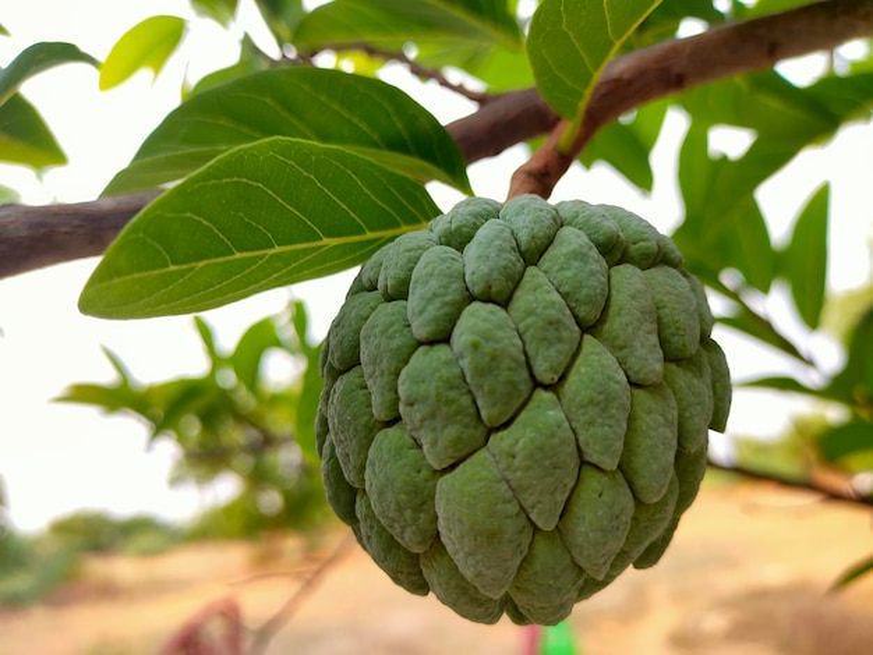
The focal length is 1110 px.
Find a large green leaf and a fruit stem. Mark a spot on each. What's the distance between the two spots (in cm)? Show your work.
Large green leaf: at (303, 120), depth ≈ 24.4 cm
Fruit stem: at (550, 162), depth ≈ 24.7 cm
Gap in the image plane ≈ 5.5 cm
Depth gap = 24.7 − 24.4 = 0.3 cm
Straight-line distance = √(gap in the image plane² + depth gap²) = √(5.5² + 0.3²) = 5.5 cm
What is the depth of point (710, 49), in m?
0.267
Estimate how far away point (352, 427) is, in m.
0.206
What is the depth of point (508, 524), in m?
0.192
